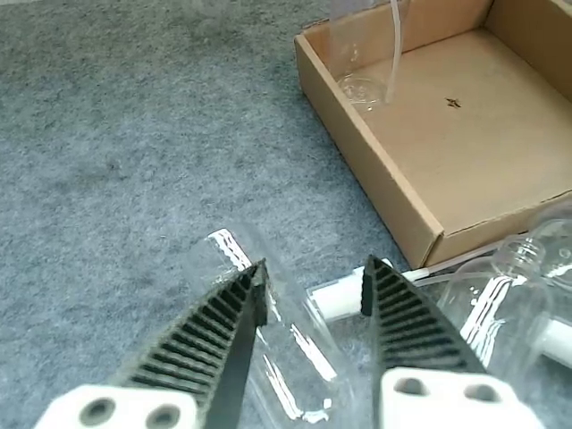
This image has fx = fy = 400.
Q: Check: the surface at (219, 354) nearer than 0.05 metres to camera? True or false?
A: False.
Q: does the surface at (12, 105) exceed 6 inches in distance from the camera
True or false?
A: True.
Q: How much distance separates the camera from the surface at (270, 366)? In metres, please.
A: 0.187 metres.
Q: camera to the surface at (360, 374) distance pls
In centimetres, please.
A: 18.3 centimetres.
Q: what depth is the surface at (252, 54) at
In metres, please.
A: 0.300 metres.
